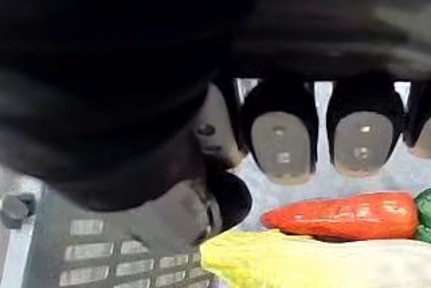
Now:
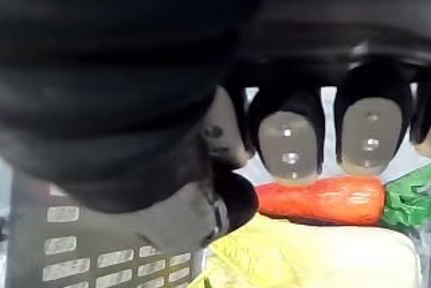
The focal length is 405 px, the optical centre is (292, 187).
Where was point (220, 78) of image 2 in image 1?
on the gripper
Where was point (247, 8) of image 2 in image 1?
on the gripper
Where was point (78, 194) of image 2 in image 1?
on the gripper
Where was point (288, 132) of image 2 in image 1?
moved
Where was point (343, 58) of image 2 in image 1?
on the gripper
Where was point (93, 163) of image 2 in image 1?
on the gripper
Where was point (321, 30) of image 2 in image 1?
on the gripper
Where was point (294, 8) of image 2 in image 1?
on the gripper
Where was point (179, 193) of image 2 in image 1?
on the gripper
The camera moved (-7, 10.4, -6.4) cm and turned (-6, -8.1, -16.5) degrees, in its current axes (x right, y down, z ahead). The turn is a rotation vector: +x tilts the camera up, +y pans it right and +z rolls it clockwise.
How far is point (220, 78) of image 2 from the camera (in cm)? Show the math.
Same point in image 1: it moves with the camera, so can't triangulate
Estimated depth ≈ 6.7 cm
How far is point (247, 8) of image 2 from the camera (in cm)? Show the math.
Same point in image 1: it moves with the camera, so can't triangulate
Estimated depth ≈ 5.8 cm
